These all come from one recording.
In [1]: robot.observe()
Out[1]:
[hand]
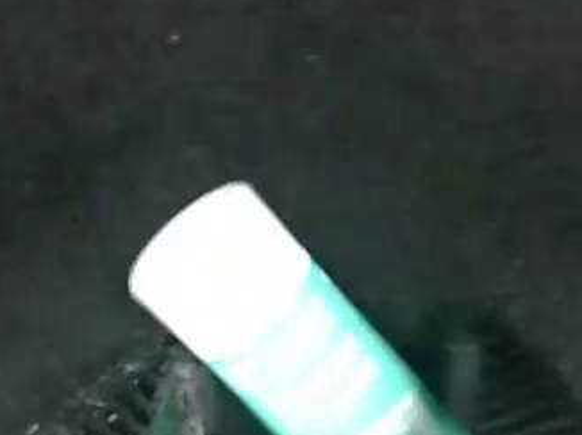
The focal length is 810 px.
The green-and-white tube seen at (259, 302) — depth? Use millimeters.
About 114 mm
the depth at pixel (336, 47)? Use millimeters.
About 107 mm
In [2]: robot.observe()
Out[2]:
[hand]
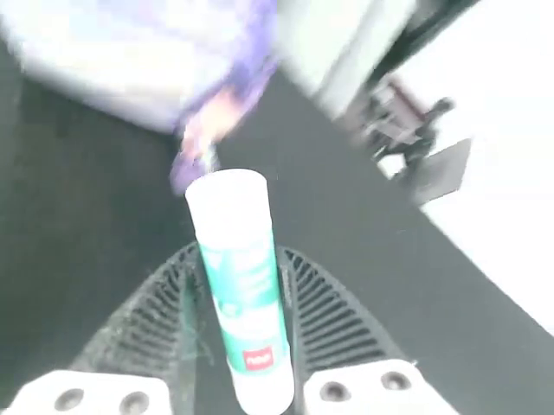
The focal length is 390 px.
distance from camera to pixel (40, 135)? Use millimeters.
About 291 mm
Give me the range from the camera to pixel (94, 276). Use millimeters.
About 272 mm
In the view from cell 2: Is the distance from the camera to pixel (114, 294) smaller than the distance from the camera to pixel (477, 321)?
Yes
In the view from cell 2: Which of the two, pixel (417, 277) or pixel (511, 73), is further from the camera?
Pixel (511, 73)
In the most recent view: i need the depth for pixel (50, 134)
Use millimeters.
About 295 mm
